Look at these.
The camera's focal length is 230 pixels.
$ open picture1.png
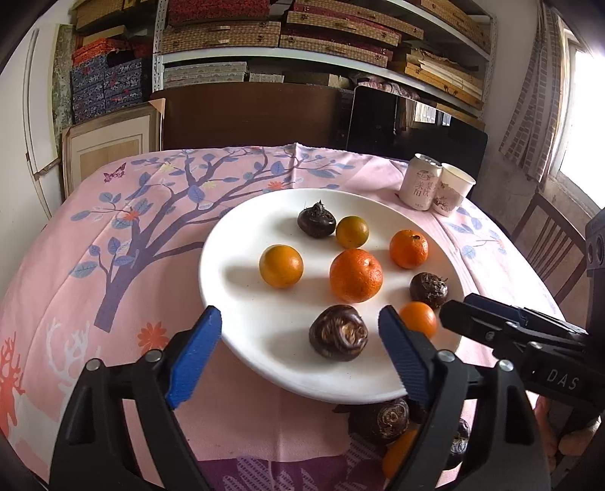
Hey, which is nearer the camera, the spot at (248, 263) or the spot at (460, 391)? The spot at (460, 391)
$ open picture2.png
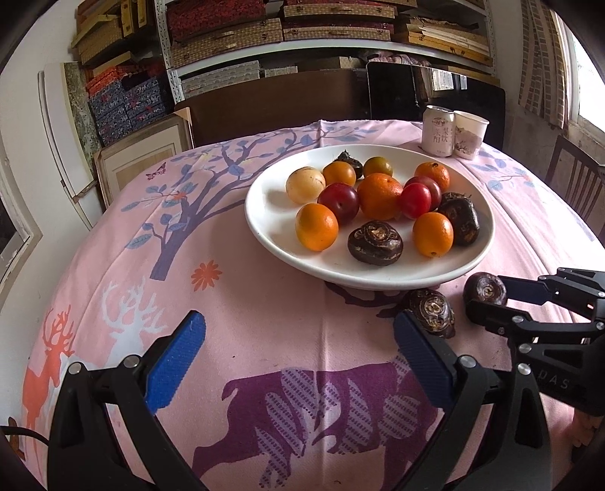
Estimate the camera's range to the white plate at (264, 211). 222 mm
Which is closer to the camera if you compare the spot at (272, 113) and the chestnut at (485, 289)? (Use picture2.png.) The chestnut at (485, 289)
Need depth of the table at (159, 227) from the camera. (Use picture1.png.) 252 mm
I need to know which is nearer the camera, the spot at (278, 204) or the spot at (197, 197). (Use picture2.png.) The spot at (278, 204)
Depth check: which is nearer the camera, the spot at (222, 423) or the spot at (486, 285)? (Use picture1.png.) The spot at (222, 423)
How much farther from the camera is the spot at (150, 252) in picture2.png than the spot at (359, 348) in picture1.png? 87 mm
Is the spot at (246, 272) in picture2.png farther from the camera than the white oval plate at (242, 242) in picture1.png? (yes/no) No
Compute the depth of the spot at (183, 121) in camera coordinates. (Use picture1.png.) 841 mm
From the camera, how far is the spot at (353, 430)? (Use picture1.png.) 124 mm
